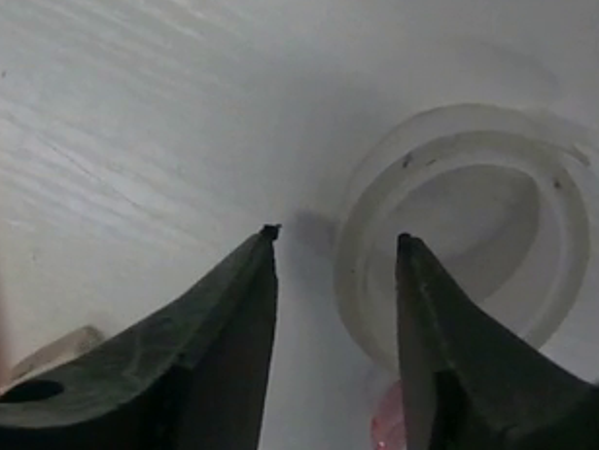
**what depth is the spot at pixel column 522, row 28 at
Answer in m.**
I'd estimate 0.142 m.

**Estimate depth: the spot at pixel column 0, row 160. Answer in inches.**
Maybe 6.3 in.

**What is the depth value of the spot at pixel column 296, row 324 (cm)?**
Approximately 17.1 cm.

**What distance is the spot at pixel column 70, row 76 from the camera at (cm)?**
Its depth is about 15.2 cm.

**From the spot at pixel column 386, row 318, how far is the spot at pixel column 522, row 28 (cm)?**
It comes to 6.7 cm.

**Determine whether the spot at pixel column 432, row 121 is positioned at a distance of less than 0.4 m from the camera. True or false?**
True.

